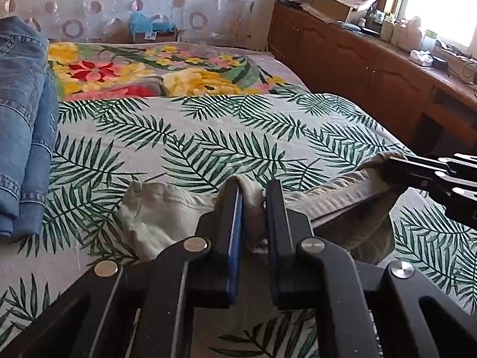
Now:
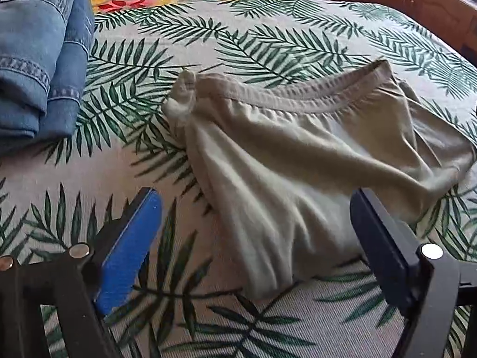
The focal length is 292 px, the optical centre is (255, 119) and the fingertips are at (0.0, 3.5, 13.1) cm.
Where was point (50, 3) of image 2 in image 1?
[18, 113]
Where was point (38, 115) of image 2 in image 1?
[12, 219]
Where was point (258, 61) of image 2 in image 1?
[198, 171]
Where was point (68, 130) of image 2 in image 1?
[36, 230]
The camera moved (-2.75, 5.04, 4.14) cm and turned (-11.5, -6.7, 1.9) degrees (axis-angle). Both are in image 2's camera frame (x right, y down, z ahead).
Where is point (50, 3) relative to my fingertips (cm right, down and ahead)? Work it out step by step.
Same point in image 1: (18, 113)
Lens distortion: too large to triangulate
Depth by eye ≈ 17.3 cm
Right of the camera ≈ -16.1 cm
Down from the camera ≈ -9.0 cm
Offset = (right, down, depth) − fingertips = (-16.1, -9.0, 17.3) − (0.0, 3.5, 13.1) = (-16.1, -12.5, 4.2) cm
Between the fingers? no
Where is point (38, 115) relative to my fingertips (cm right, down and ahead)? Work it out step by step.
Same point in image 1: (12, 219)
Lens distortion: too large to triangulate
Depth by eye ≈ 14.7 cm
Right of the camera ≈ -13.8 cm
Down from the camera ≈ -0.2 cm
Offset = (right, down, depth) − fingertips = (-13.8, -0.2, 14.7) − (0.0, 3.5, 13.1) = (-13.8, -3.7, 1.6) cm
Between the fingers? no
